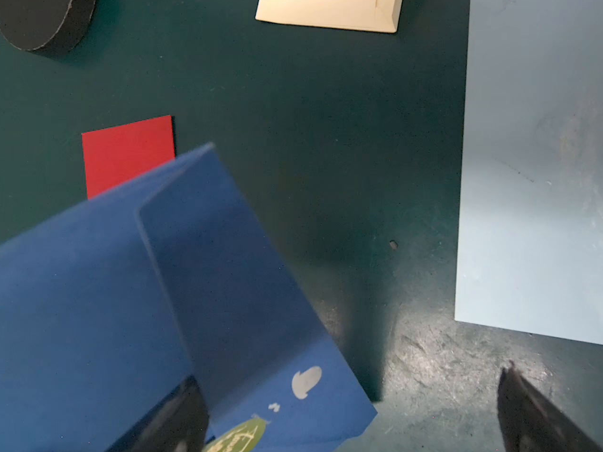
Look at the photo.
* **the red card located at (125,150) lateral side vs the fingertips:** Left
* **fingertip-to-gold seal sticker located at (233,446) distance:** 0.064 m
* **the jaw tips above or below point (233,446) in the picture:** Above
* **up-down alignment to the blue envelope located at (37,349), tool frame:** Up: 0.030 m
